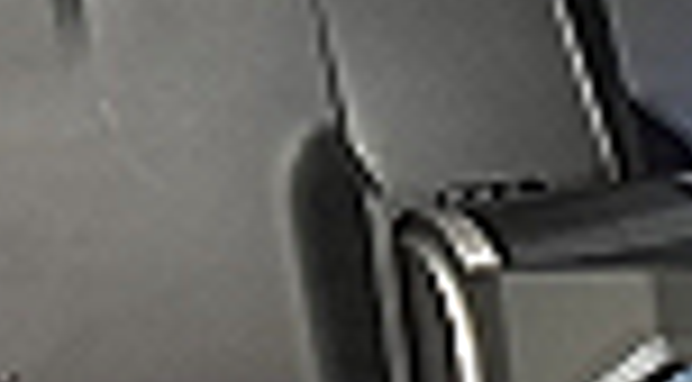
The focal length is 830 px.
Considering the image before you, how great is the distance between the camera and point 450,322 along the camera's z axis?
0.37 m

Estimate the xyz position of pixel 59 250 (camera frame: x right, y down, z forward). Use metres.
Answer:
(-0.137, 0.029, 0.397)

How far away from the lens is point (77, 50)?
41.5cm

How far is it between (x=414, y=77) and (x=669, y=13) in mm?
180

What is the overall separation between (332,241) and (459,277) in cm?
7.9

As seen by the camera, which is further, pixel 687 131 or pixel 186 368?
pixel 687 131

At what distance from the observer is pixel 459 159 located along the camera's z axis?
0.50 m

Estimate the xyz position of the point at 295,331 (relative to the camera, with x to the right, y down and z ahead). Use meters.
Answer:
(-0.025, 0.071, 0.412)

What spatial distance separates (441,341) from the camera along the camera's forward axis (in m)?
0.38

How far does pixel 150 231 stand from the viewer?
0.41 m

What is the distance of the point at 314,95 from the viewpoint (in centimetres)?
44.3

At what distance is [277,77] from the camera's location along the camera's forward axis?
0.44 meters

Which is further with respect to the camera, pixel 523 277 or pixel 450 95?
pixel 450 95

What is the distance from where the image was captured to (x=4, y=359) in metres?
0.39

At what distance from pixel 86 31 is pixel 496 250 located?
23.0 cm

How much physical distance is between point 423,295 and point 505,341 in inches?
1.92

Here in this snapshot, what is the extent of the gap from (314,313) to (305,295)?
0.034ft

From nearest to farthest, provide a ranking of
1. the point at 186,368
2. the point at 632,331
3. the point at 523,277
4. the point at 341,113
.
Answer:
the point at 632,331 < the point at 523,277 < the point at 186,368 < the point at 341,113

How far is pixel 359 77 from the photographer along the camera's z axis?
1.610 ft

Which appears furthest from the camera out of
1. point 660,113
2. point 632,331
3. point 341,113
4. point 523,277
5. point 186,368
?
point 660,113

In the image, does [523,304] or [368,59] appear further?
[368,59]

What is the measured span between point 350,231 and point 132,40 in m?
0.15

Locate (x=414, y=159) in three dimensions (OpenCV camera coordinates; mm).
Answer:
(40, -19, 488)
